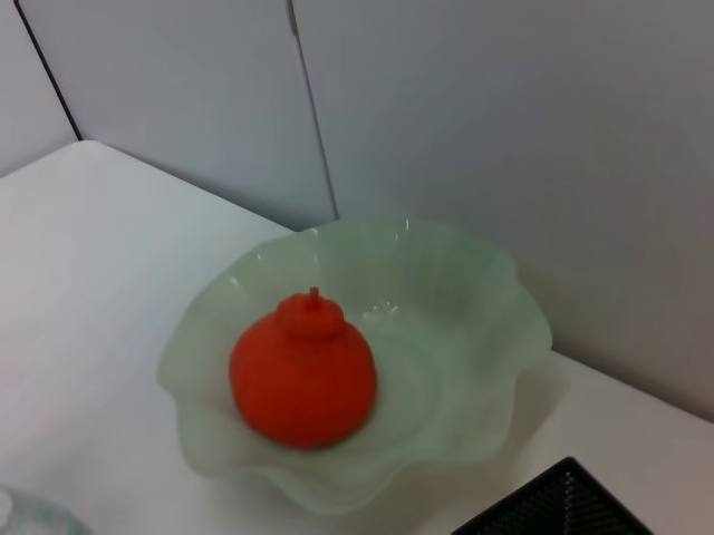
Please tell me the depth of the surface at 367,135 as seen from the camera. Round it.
around 0.45 metres
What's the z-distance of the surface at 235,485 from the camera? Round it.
around 0.38 metres
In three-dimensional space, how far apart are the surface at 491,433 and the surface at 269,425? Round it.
around 0.12 metres
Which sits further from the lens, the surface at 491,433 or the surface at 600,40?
the surface at 491,433
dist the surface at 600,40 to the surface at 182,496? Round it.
around 0.31 metres
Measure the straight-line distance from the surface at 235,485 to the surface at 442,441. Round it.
around 0.12 metres
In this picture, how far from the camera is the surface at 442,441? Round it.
around 0.37 metres
